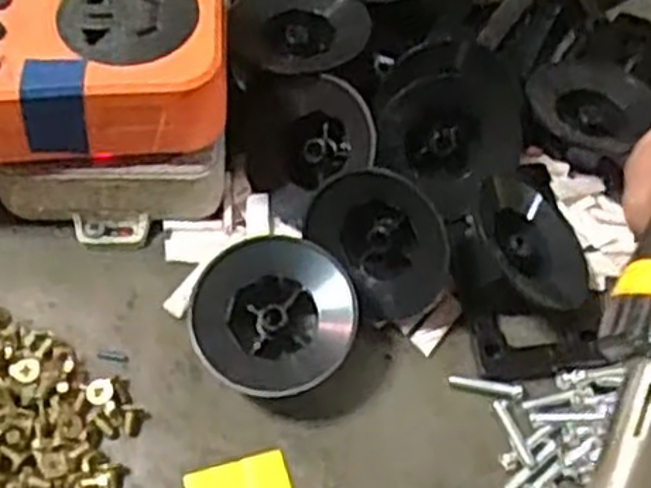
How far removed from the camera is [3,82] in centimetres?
26.1

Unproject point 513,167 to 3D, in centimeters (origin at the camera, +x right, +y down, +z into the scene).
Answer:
(6.2, -2.5, 30.4)

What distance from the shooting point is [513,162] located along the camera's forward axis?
11.97 inches

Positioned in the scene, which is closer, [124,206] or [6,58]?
[6,58]

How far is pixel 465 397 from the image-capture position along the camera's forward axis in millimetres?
286

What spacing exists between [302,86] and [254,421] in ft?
0.370

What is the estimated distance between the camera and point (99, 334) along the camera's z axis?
0.951ft

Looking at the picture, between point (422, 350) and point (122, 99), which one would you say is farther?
point (422, 350)

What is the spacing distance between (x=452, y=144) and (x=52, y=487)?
0.540ft

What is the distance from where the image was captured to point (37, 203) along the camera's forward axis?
300 mm

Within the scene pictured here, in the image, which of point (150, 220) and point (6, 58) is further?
point (150, 220)

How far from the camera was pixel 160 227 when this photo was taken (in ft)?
1.021

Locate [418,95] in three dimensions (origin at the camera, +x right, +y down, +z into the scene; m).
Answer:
(0.031, -0.050, 0.308)

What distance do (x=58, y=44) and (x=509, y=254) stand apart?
15.1 centimetres

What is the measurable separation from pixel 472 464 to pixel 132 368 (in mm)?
108

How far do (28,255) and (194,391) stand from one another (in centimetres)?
7.5

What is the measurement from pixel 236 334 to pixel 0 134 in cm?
9.2

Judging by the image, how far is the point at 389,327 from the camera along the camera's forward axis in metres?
0.297

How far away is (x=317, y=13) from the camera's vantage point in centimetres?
32.2

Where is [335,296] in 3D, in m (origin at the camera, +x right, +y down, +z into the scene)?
(0.003, 0.016, 0.279)

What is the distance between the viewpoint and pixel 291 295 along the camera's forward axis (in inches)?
11.00
